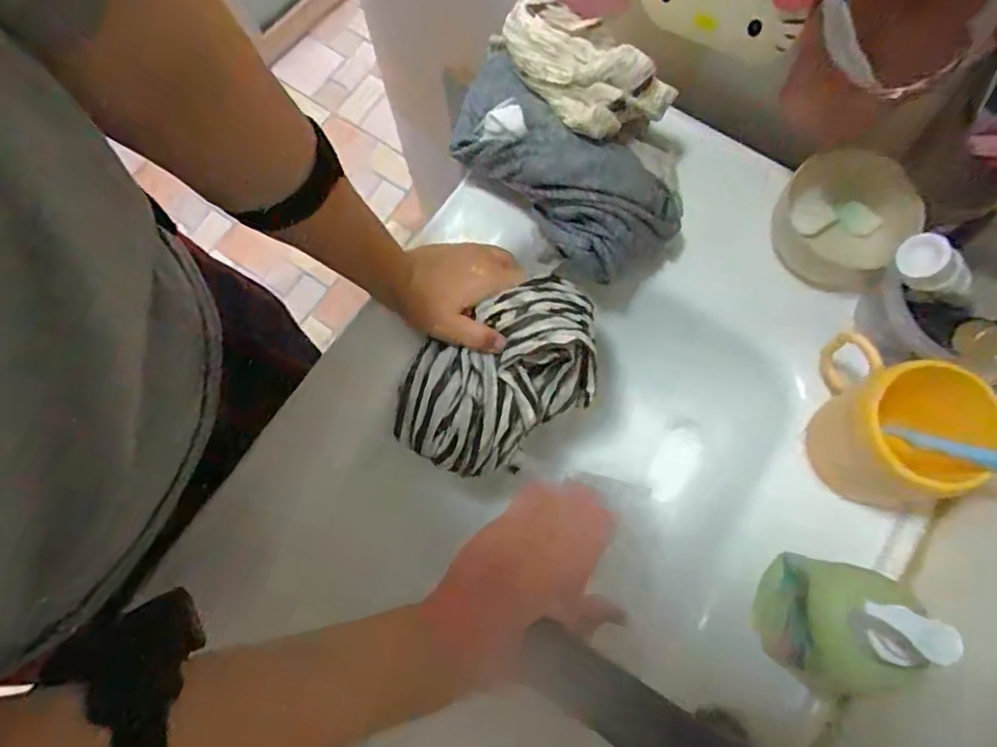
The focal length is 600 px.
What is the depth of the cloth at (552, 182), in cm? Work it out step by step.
Edges: (459, 111), (660, 257)
True size ≈ 20.0 cm
Size in the image = √((660 - 459)² + (257 - 111)²) = 248 px
Depth = focal length × true size / size in the image = 600 × 20.0 / 248 = 48.4 cm
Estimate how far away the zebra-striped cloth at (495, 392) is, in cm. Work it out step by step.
Edges: (414, 453), (587, 297)
True size ≈ 18.5 cm
Size in the image = √((587 - 414)² + (453 - 297)²) = 233 px
Depth = focal length × true size / size in the image = 600 × 18.5 / 233 = 47.6 cm
